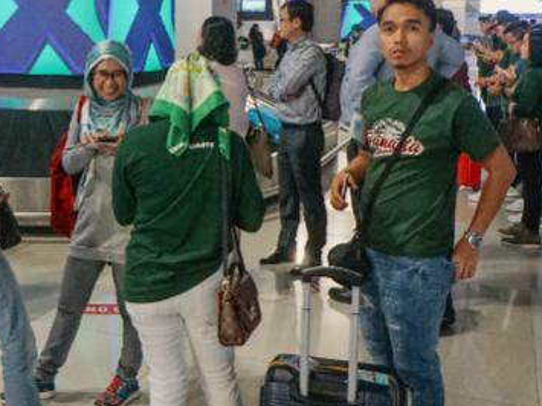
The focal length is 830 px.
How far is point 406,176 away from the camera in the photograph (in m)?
2.74

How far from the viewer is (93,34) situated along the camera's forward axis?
25.3 feet

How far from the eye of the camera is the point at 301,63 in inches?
197

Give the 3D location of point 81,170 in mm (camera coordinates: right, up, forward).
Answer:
(-736, 126, 3165)

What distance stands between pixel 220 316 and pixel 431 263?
702 mm

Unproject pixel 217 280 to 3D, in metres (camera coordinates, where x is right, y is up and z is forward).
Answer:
(-0.17, -0.24, 2.65)

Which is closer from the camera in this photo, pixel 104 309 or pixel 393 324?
pixel 393 324

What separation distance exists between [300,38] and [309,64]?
225 mm

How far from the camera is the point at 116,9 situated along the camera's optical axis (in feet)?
25.9

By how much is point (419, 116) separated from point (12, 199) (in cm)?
452

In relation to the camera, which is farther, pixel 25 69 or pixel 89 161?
pixel 25 69

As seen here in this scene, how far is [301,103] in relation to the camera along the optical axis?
5.11 meters

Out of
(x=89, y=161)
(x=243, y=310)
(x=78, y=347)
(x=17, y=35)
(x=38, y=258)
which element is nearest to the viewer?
(x=243, y=310)

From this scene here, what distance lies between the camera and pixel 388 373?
8.69 feet

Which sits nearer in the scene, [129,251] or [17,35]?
[129,251]

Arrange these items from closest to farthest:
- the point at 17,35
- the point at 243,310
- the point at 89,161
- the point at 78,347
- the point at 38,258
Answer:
the point at 243,310 < the point at 89,161 < the point at 78,347 < the point at 38,258 < the point at 17,35

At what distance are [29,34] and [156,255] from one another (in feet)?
18.8

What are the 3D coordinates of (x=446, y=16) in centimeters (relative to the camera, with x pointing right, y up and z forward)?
(146, 160, 731)

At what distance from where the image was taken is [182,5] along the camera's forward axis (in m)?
12.9

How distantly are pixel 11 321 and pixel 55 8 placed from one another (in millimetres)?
5384

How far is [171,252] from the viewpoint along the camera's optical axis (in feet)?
8.42

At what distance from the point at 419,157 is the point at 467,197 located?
5949mm

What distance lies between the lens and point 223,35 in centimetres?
432
